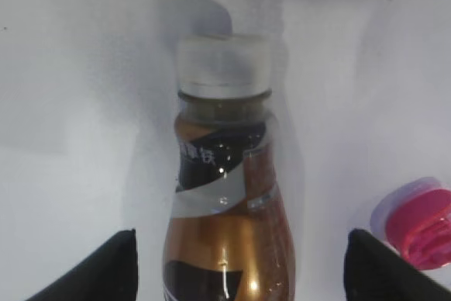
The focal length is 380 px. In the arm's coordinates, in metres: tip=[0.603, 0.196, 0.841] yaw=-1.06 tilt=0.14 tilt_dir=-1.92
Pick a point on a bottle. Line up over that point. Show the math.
Bottle: at (228, 258)
Where the gripper would land: (238, 229)
Offset right in the image: about -0.004 m
Offset up in the image: about -0.011 m
Image right, in the arm's axes = (cos(yaw), sin(yaw)) = (cos(-1.06), sin(-1.06)) = (0.489, -0.872)
Image up, in the arm's axes = (-sin(yaw), cos(yaw)) = (0.872, 0.489)
Move = offset right * image right + offset up * image up = -0.004 * (0.489, -0.872) + (-0.011) * (0.872, 0.489) = (-0.012, -0.002) m
New position = tip + move = (0.603, 0.196) + (-0.012, -0.002) = (0.591, 0.194) m
Distance to move = sqrt((-0.012)^2 + (-0.002)^2) = 0.012 m
Lined up already (within 0.02 m)? 0.012 < 0.02, so yes
